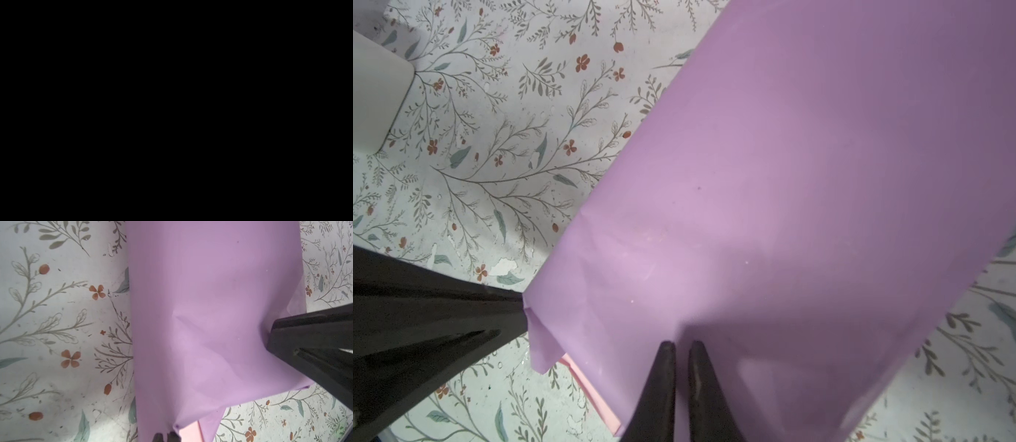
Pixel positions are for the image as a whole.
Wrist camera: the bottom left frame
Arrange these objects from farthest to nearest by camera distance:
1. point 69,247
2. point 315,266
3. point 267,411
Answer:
1. point 315,266
2. point 267,411
3. point 69,247

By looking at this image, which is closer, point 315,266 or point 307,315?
point 307,315

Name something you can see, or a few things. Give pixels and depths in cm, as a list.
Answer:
- paper (202, 298): 9.7 cm

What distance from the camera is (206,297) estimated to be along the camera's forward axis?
0.323 feet

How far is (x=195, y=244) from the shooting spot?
9.9 centimetres

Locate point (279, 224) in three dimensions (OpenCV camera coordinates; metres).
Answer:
(0.074, -0.073, 0.135)

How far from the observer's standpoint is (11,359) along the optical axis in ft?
0.361

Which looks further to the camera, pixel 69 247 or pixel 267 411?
pixel 267 411

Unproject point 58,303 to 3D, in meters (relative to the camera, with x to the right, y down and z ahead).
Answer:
(-0.090, -0.020, 0.128)

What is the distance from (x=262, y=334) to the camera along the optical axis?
0.391 feet

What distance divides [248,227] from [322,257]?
13.18 inches

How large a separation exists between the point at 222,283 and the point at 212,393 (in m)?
0.059

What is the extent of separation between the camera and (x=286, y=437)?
0.805 feet

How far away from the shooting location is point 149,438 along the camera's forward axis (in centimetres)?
12.6

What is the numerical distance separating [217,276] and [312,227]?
36.1 centimetres

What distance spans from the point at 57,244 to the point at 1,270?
0.041 metres

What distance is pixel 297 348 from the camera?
0.109 m

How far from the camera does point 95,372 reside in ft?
0.440
